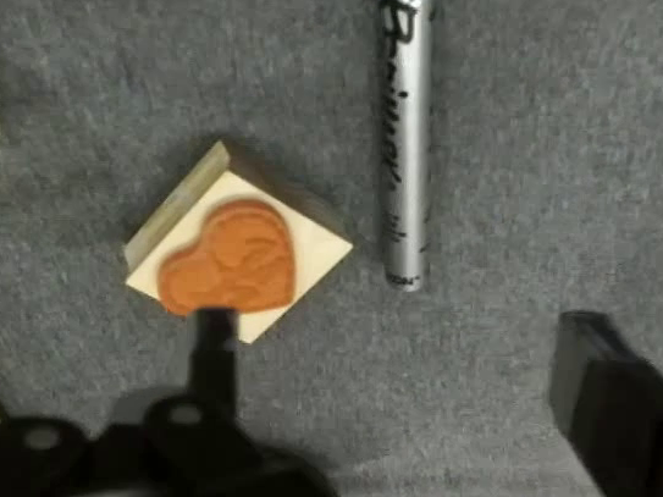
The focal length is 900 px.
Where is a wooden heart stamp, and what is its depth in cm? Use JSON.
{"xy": [231, 272], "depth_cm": 28.1}
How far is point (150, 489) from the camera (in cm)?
11.5
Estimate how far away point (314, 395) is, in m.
0.359
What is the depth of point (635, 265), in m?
0.329
